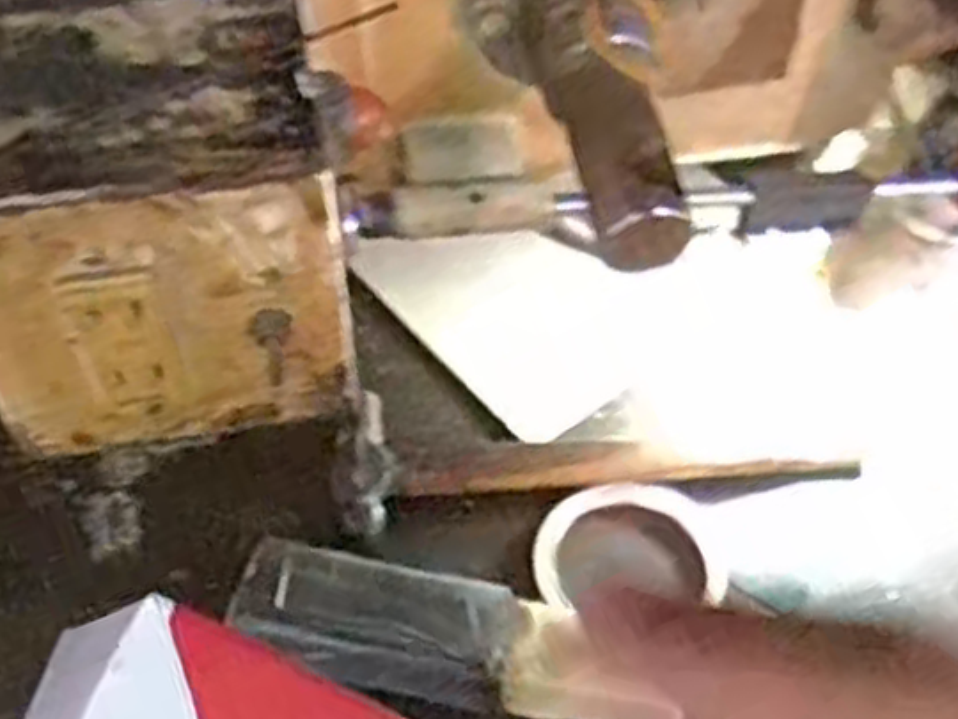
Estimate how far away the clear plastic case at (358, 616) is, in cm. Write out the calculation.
Edges: (233, 595), (507, 654)
True size ~ 12.9 cm
Size in the image = sqrt((507 - 233)**2 + (654 - 595)**2) = 280 px
Focal length ~ 1250 px
Depth = focal length * true size / size in the image = 1250 * 12.9 / 280 = 57.6 cm
